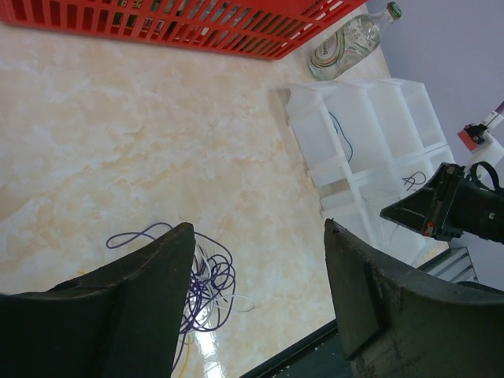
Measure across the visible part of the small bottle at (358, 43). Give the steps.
Actual span ≈ 6.2 cm
Edges: (343, 25), (367, 54)
Span in the image = √((367 - 343)² + (54 - 25)²) = 38 px
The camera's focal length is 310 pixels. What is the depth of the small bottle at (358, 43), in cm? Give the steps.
Distance from the camera = focal length · actual span / span in the image = 310 · 6.2 / 38 = 50.6 cm
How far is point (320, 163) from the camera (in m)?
0.475
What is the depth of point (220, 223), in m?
0.393
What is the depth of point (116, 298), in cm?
7.0
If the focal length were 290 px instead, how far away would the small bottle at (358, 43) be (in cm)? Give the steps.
Distance from the camera = focal length · actual span / span in the image = 290 · 6.2 / 38 = 47.3 cm
